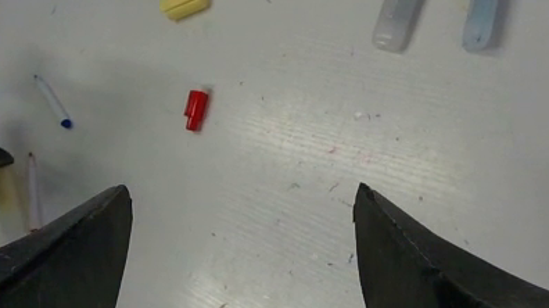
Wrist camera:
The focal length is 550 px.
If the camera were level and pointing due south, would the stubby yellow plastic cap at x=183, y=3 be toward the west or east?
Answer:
east
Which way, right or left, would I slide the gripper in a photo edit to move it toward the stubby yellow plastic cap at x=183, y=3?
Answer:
left
